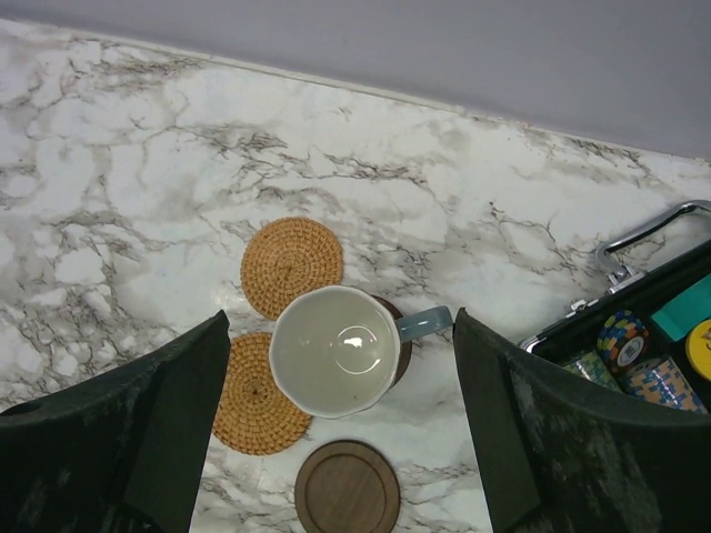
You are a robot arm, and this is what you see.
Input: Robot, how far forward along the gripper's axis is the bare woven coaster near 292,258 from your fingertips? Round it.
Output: Approximately 0.19 m
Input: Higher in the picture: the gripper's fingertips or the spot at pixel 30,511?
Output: The gripper's fingertips
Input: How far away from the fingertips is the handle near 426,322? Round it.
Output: Approximately 0.14 m
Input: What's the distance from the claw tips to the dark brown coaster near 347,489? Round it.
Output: Approximately 0.27 m
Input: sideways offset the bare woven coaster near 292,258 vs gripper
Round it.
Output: Left by 0.05 m
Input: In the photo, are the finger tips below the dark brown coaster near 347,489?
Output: No
